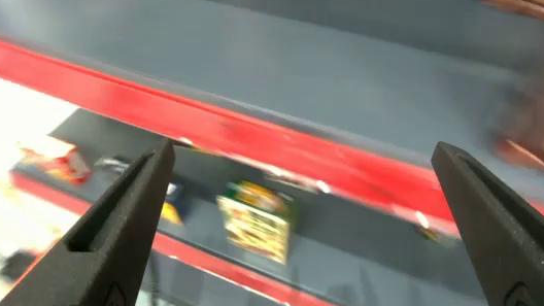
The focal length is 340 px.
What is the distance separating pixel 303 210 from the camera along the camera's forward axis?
0.655 m

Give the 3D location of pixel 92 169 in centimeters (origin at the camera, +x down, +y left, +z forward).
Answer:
(3.5, 37.6, 72.9)

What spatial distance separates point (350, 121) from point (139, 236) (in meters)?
0.220

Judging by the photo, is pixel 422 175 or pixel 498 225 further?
pixel 422 175

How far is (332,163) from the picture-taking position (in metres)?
0.280

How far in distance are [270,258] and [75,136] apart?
515 mm

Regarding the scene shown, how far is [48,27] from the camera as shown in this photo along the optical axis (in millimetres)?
358

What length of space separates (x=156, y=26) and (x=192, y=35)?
42 mm

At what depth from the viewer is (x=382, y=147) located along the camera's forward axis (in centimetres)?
26.6

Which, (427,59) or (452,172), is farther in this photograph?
(427,59)

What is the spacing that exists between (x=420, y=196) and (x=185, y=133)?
209 mm

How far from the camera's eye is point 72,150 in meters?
0.673

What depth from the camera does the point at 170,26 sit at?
363 millimetres

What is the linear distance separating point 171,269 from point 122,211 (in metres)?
0.893

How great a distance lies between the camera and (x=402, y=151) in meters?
0.263

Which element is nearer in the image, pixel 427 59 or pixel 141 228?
pixel 141 228

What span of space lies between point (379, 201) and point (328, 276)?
34.3cm

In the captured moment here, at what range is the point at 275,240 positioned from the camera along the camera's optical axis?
1.893ft

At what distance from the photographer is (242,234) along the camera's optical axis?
610mm

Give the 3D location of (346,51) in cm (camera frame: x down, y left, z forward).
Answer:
(-10.2, -7.6, 34.1)

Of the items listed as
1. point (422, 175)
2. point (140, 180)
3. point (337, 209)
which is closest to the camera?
point (140, 180)

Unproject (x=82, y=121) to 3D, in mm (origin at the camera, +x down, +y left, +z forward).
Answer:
(-73, 434, 802)

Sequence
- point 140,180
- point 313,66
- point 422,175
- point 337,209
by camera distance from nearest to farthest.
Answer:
point 140,180 → point 422,175 → point 313,66 → point 337,209
